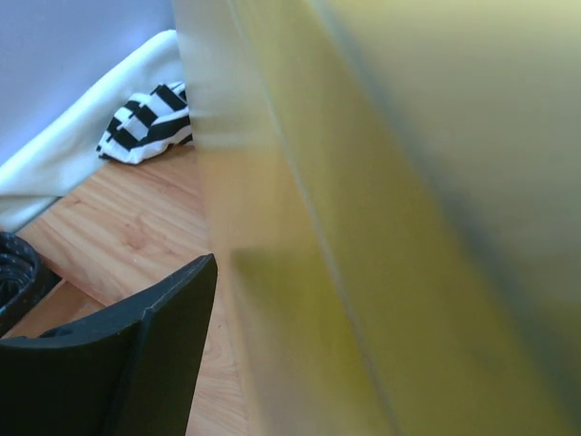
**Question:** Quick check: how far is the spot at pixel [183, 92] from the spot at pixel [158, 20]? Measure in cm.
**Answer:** 11.4 cm

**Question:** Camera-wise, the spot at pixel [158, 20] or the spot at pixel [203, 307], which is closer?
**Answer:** the spot at pixel [203, 307]

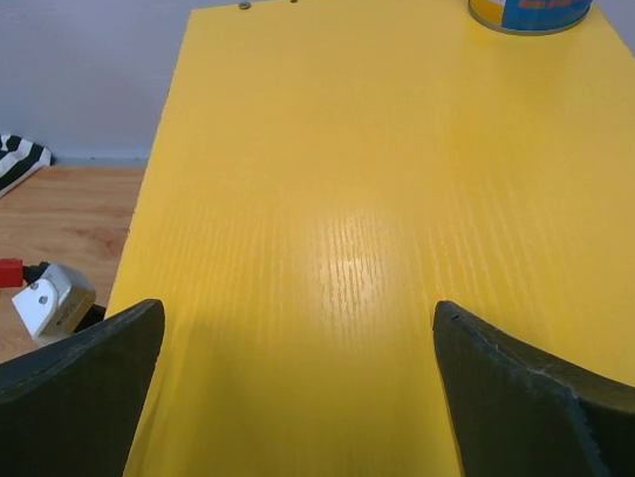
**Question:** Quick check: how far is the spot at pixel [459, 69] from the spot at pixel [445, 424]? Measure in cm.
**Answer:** 17.6 cm

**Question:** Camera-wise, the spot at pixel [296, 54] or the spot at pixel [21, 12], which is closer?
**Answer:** the spot at pixel [296, 54]

